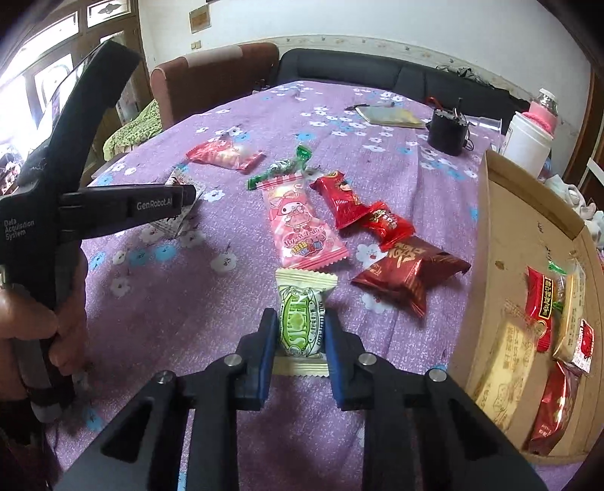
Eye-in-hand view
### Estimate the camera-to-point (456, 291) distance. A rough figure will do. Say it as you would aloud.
Thirteen centimetres.

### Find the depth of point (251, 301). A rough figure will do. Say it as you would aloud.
Fourteen centimetres.

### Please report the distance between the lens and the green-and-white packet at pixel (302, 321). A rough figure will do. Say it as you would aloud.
Eleven centimetres.

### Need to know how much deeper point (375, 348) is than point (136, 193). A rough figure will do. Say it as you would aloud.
Three centimetres.

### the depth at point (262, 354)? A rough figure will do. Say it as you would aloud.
Eight centimetres.

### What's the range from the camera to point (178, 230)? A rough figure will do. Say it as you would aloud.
Eighteen centimetres.

